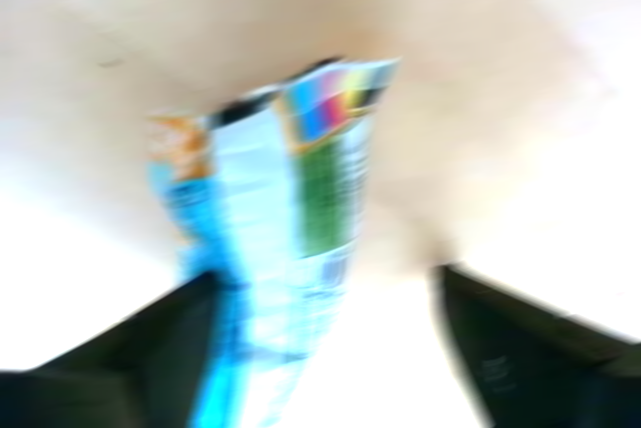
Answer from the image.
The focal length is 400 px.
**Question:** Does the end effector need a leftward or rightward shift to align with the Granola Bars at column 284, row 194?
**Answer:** Left.

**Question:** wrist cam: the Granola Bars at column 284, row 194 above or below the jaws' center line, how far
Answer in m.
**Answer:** Up by 0.032 metres.

